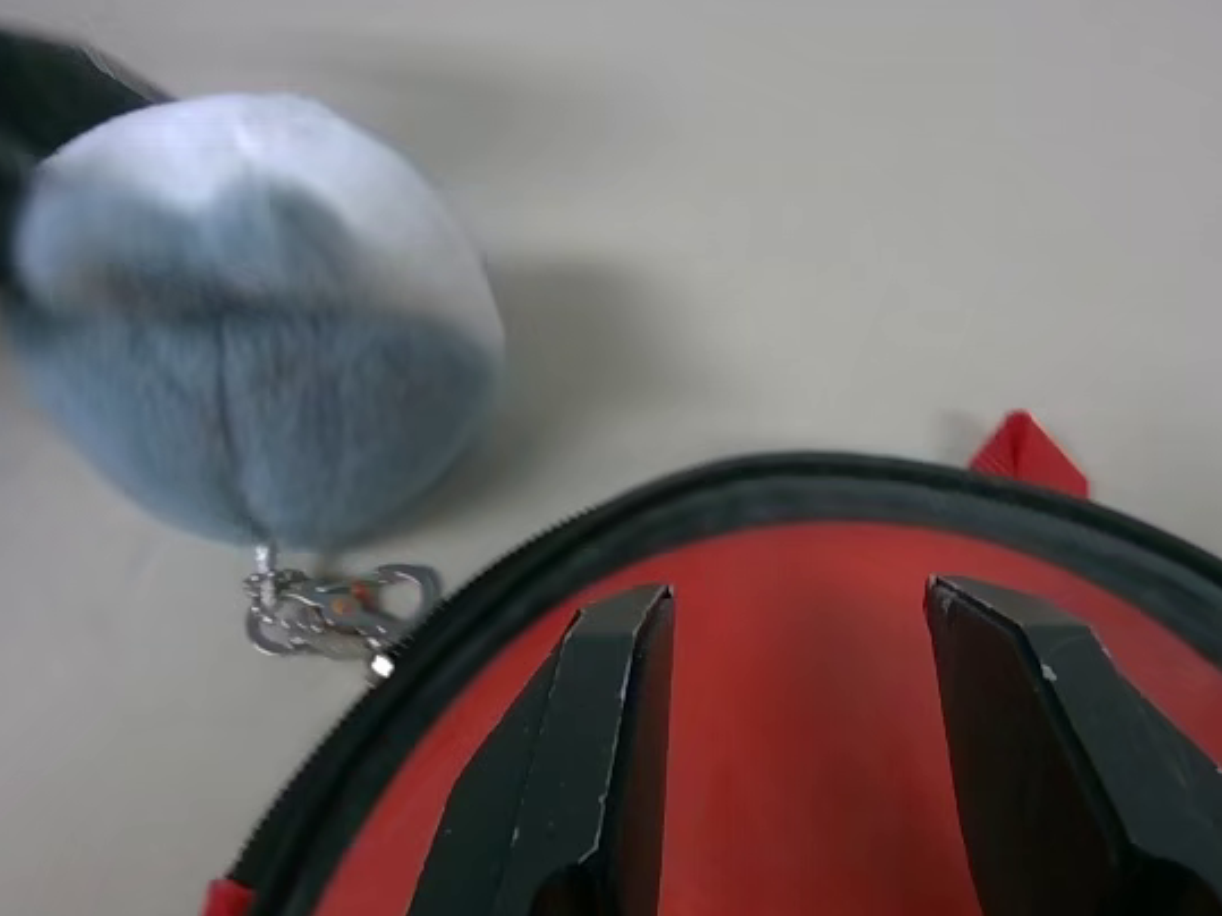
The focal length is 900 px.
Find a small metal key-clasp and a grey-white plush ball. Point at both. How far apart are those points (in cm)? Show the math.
Small metal key-clasp: at (323, 611), depth ~ 16.3 cm
Grey-white plush ball: at (252, 311), depth ~ 12.7 cm
Gap across the image ~ 4.7 cm
Depth gap = 16.3 - 12.7 = 3.6 cm
Straight-line distance = sqrt(gap across the image**2 + depth gap**2) = sqrt(4.7**2 + 3.6**2) = 5.9 cm
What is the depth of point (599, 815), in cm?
6.2
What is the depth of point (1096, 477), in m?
0.16
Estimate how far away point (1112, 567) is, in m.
0.15
